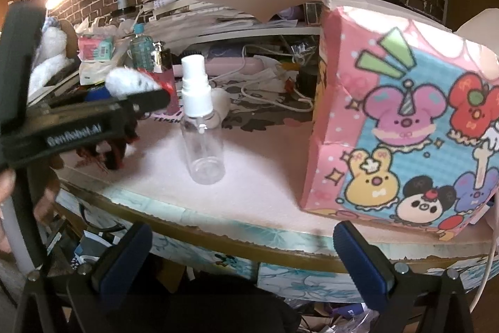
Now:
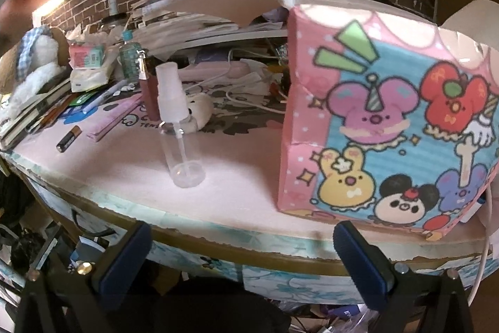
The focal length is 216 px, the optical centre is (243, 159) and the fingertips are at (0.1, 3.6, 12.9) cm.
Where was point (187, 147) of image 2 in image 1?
[209, 143]
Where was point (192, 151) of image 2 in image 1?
[212, 147]
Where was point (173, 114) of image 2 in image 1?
[197, 109]
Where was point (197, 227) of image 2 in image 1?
[218, 224]
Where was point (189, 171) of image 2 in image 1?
[209, 168]
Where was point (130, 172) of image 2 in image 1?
[146, 167]
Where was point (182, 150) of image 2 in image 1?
[204, 145]
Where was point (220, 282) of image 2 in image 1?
[231, 280]
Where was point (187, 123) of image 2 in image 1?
[210, 118]
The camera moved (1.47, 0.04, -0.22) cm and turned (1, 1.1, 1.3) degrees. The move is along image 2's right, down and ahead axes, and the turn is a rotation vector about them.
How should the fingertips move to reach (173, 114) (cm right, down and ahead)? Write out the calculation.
Same point in image 1: (197, 109)
Lens distortion: too large to triangulate
Estimated depth: about 13.7 cm
Right of the camera: about -4.7 cm
Down from the camera: about -3.0 cm
Offset = (right, down, depth) - fingertips = (-4.7, -3.0, 13.7) - (0.1, 3.6, 12.9) = (-4.8, -6.6, 0.8) cm
Would closing now pinch that exact spot? no
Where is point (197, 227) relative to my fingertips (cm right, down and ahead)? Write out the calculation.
Same point in image 1: (218, 224)
Lens distortion: too large to triangulate
Estimated depth: about 14.7 cm
Right of the camera: about -3.3 cm
Down from the camera: about 4.9 cm
Offset = (right, down, depth) - fingertips = (-3.3, 4.9, 14.7) - (0.1, 3.6, 12.9) = (-3.4, 1.3, 1.8) cm
Would closing now pinch that exact spot? maybe
